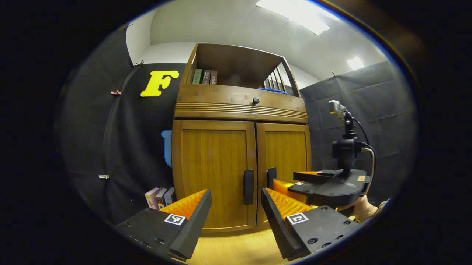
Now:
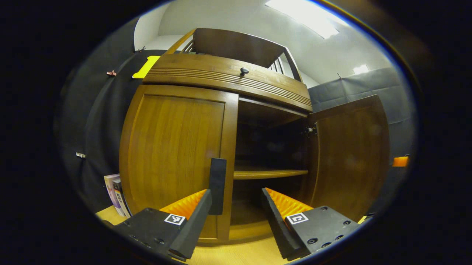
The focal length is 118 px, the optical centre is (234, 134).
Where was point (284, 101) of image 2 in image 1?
[286, 120]
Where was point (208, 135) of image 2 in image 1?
[238, 155]
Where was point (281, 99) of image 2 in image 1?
[284, 119]
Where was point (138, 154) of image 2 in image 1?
[190, 175]
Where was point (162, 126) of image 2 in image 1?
[205, 153]
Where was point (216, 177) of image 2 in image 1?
[248, 181]
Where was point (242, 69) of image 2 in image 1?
[253, 99]
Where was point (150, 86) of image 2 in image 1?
[185, 121]
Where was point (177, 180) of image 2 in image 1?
[222, 186]
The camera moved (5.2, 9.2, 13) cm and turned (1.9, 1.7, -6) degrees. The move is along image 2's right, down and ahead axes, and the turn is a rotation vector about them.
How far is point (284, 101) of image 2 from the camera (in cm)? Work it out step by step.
In image 1: (286, 120)
Lens distortion: too large to triangulate
Depth by eye ≈ 33.5 cm
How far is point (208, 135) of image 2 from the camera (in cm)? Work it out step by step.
In image 1: (238, 155)
Lens distortion: small
Corrected for the turn = (238, 155) rotated by (-1.9, -1.7, 6) degrees = (232, 159)
Disparity in x = 232 − 208 = 24 px
Pixels from centre = 232 − 234 = -2 px
Depth = (focal length × move right − pixels from centre × move ahead) ÷ disparity = (118 × 5.2 − (-2) × 13) ÷ 24 = (613.6 − (-26)) ÷ 24 = 639.6 ÷ 24 = 26.7 cm
